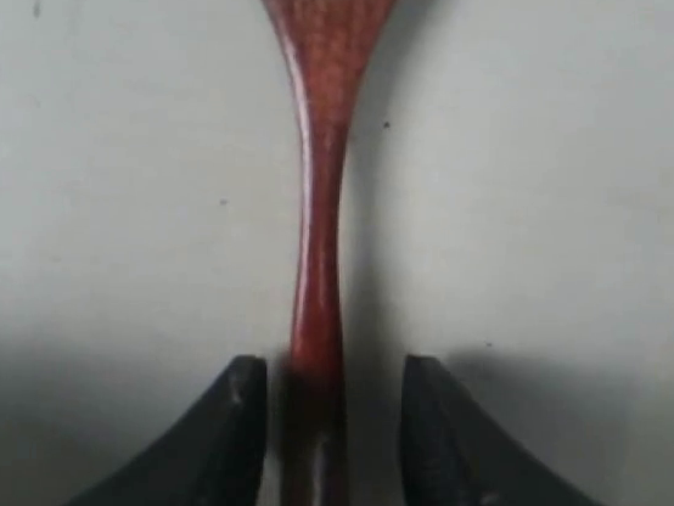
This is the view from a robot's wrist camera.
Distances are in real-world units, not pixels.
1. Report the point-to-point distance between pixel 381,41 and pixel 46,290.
8.5 centimetres
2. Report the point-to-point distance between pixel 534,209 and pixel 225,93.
6.9 centimetres
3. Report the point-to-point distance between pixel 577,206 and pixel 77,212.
10.5 centimetres
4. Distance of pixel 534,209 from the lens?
12.9 centimetres
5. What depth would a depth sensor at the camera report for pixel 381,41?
12.2 centimetres
